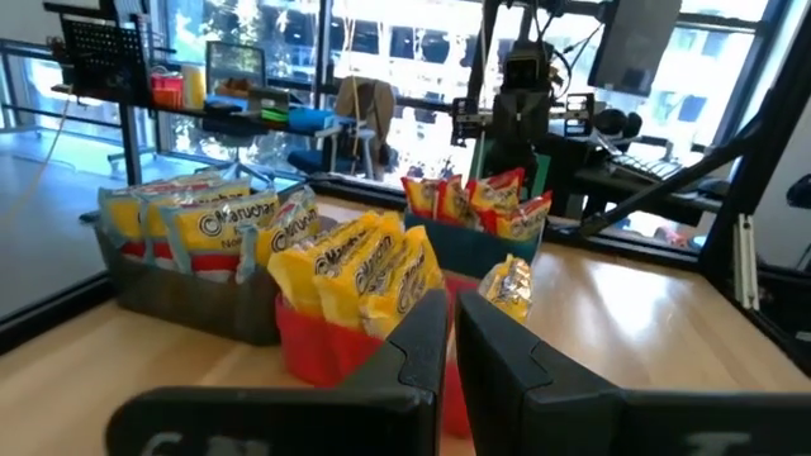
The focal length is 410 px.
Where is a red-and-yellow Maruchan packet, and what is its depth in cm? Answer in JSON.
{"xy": [516, 226], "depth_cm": 51.6}
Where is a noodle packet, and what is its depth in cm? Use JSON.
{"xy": [342, 286], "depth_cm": 29.5}
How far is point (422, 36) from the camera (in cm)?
301.8
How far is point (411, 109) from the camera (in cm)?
320.1
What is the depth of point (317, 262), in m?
0.310
